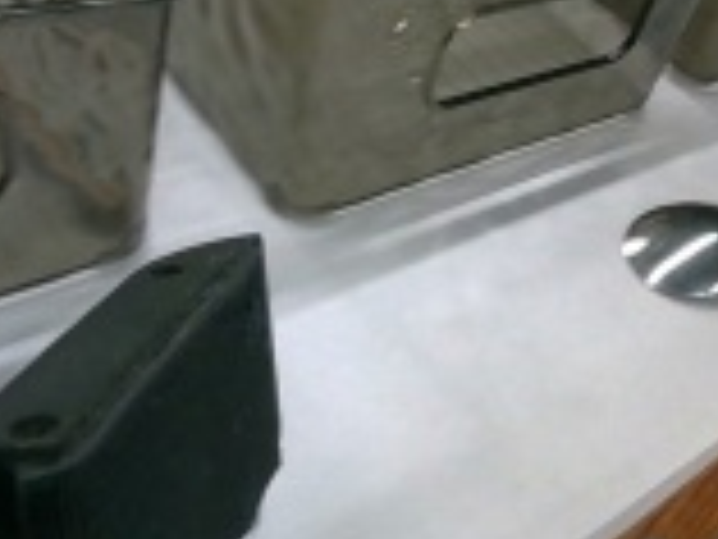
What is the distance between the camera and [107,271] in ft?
0.812

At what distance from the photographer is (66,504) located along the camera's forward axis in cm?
6.9

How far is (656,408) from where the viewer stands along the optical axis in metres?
0.250

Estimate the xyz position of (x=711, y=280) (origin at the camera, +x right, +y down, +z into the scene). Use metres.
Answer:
(0.105, 0.004, 0.285)

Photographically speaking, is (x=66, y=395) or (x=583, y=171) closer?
(x=66, y=395)

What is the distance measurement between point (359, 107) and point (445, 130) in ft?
0.121

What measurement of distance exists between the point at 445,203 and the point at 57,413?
0.721 feet

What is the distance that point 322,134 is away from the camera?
0.813 feet

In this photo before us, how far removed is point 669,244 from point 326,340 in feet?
0.374

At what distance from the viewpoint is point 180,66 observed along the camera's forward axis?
28.7cm

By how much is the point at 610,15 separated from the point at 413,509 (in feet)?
0.609

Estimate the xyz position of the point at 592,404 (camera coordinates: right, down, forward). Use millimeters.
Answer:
(59, 34, 248)

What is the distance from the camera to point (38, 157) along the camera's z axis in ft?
0.687

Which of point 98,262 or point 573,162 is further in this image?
point 573,162

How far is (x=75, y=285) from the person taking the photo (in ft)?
0.799

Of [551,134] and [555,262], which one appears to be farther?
[551,134]

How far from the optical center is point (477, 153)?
293mm
